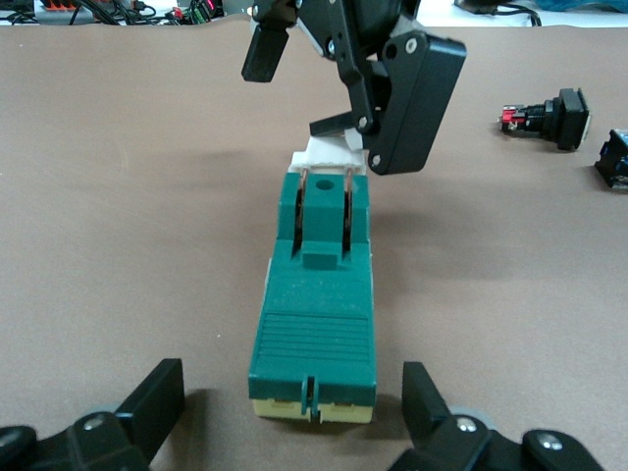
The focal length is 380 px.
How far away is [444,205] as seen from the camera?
251mm

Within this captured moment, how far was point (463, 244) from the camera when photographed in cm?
22.1

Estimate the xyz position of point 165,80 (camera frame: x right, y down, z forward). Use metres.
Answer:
(-0.171, -0.179, 0.427)

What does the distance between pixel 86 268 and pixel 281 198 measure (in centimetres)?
11.9

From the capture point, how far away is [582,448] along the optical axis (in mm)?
94

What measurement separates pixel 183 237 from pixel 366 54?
0.14 m

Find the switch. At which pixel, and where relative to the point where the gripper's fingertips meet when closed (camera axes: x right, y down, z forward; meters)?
(319, 314), offset (0.011, -0.034, -0.020)

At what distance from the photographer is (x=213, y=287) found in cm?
19.5

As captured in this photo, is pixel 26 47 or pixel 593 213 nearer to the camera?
pixel 593 213

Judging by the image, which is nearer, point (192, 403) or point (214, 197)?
point (192, 403)

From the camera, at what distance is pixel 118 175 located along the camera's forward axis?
0.28m

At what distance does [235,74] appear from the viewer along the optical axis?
44.1cm

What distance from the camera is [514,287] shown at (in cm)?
19.7

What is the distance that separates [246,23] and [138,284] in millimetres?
590

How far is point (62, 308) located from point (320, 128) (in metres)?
0.16

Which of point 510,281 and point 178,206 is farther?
point 178,206

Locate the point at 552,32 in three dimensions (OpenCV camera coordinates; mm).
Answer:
(374, -328, 598)

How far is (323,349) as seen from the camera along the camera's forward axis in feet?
0.44
